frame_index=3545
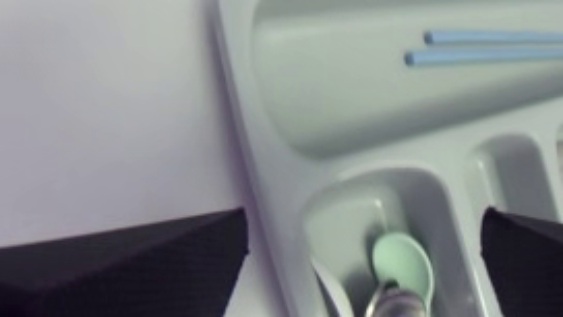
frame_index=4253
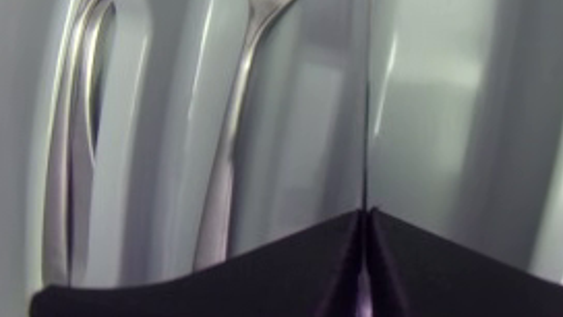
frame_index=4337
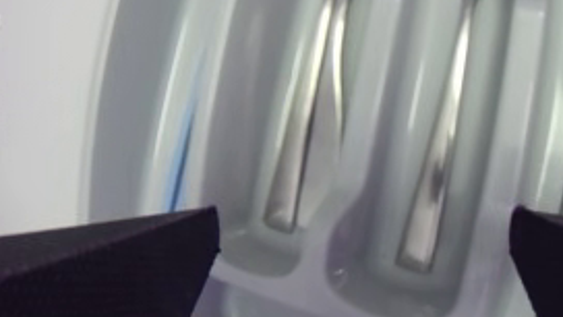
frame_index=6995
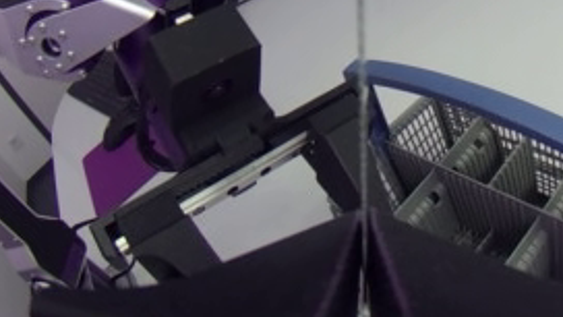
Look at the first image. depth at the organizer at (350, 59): 8.4 inches
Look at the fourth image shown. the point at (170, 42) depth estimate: 7.2 inches
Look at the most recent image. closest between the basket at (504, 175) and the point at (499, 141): the basket at (504, 175)
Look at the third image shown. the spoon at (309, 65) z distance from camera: 9.3 inches
